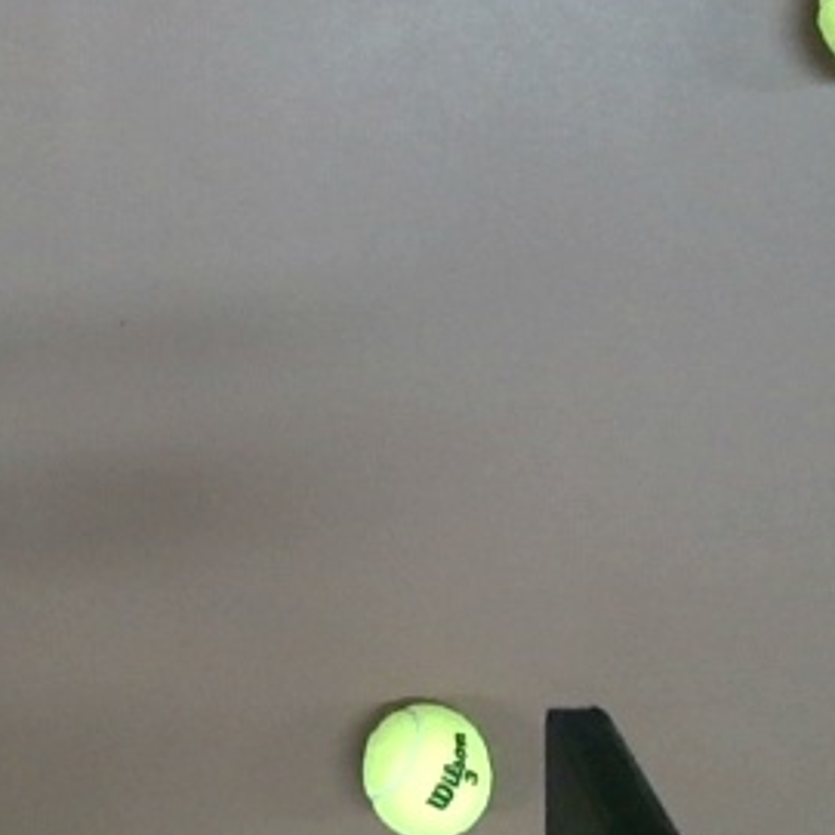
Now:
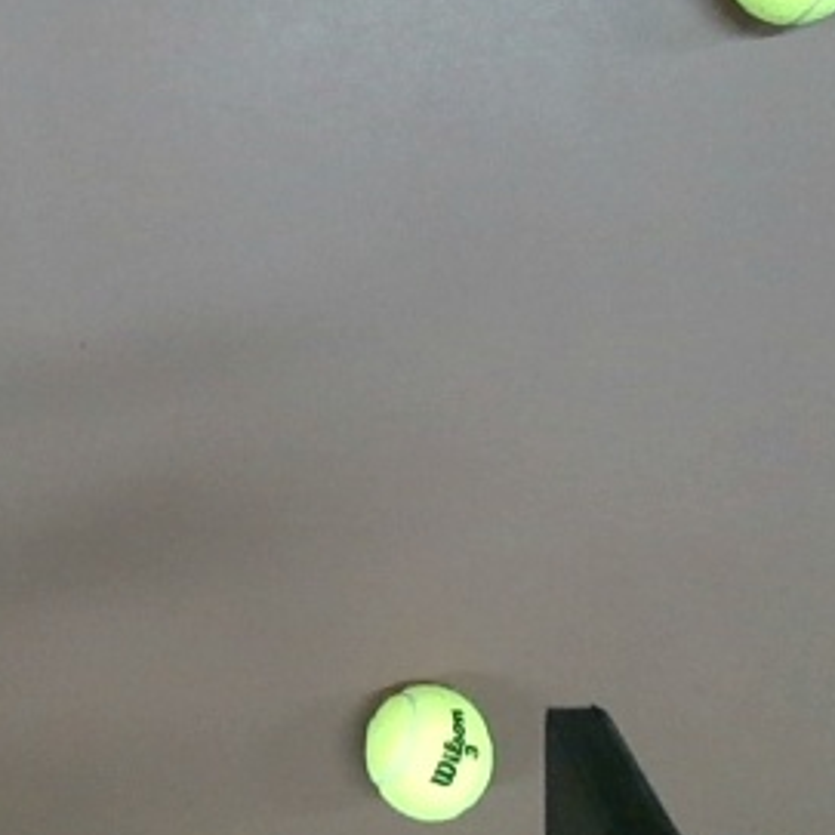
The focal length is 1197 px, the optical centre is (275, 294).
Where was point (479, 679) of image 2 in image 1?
[485, 704]
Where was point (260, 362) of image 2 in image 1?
[300, 360]
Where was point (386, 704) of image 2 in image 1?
[389, 719]
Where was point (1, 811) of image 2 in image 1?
out of view
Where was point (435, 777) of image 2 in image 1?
[432, 799]
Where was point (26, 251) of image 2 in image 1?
[76, 223]
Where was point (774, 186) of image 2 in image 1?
out of view
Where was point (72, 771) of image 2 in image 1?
[65, 750]
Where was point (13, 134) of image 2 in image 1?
[76, 103]
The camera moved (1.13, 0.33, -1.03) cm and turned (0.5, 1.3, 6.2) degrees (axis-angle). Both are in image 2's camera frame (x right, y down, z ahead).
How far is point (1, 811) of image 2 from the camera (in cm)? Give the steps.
Same point in image 1: out of view, so can't triangulate
Depth by eye: about 68.6 cm
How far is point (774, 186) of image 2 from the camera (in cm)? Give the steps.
Same point in image 1: out of view, so can't triangulate
Depth by eye: about 63.4 cm
